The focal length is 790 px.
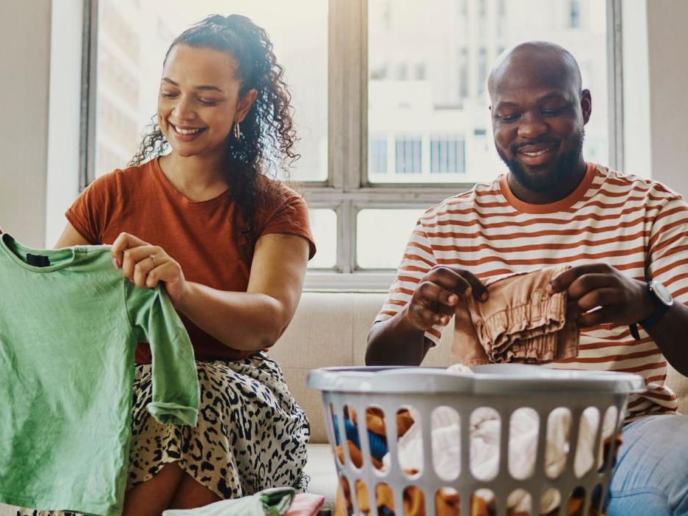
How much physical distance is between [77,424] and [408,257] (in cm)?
68

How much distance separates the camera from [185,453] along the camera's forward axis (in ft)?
4.22

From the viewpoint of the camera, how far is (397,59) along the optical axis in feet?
10.3

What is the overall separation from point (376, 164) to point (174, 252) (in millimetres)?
1609

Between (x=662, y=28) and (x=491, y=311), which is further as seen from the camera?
(x=662, y=28)

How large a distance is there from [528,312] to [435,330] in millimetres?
443

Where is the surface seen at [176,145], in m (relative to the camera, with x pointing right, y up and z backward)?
(-0.35, 0.24, -1.67)

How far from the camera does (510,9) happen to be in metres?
3.14

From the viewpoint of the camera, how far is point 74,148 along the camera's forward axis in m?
3.10

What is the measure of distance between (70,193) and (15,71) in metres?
0.48

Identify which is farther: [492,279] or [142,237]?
[142,237]

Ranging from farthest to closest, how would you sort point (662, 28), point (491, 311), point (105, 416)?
point (662, 28) → point (105, 416) → point (491, 311)

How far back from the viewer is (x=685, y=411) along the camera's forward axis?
2.11m

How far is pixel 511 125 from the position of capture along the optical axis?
1.50m

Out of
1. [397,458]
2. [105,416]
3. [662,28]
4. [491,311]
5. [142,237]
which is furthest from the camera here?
[662,28]

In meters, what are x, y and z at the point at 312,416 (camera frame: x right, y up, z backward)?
(-0.09, -0.46, -2.30)

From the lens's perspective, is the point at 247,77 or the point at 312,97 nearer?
the point at 247,77

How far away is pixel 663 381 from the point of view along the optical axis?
141 centimetres

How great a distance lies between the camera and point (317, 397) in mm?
2298

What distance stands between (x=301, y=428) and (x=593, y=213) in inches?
27.2

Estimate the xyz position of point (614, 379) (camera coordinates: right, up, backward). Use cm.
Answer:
(25, -11, -74)

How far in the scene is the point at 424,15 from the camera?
316cm

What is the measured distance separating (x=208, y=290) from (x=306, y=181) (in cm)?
173
